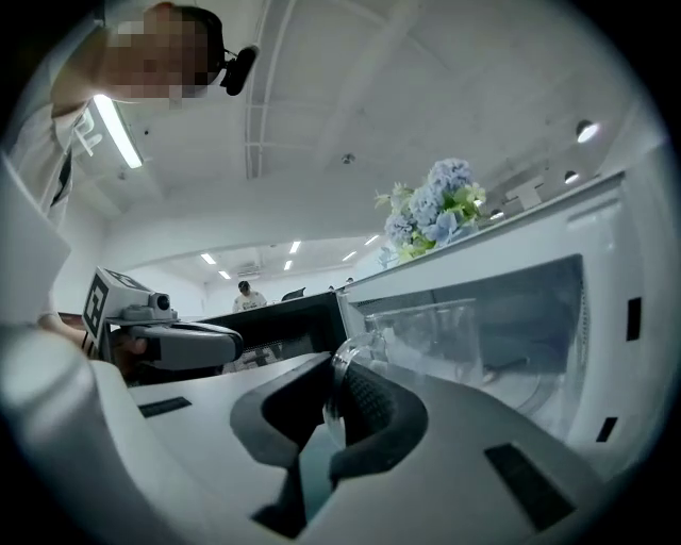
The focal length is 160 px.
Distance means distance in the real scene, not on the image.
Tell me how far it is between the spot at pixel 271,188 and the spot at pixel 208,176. 3.8 feet
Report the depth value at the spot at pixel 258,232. 8.0 feet
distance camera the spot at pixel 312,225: 9.3 feet
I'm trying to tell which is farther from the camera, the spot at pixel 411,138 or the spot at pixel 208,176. the spot at pixel 411,138
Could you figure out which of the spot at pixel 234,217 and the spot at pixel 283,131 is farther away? the spot at pixel 234,217
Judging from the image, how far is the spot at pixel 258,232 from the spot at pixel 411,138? 10.9 feet
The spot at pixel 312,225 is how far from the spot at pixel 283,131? 5.2 feet
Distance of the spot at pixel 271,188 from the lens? 8.3 feet
